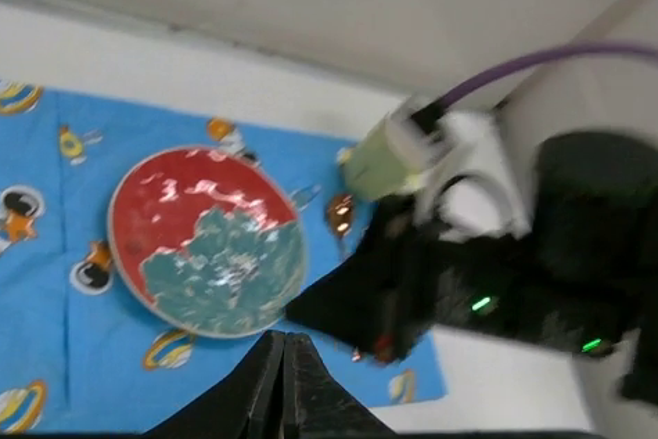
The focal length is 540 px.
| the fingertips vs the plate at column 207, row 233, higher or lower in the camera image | Lower. |
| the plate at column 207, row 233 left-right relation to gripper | Left. |
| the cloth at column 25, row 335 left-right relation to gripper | Left. |
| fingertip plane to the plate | 12.7 inches. |
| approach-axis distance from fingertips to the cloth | 6.8 inches. |
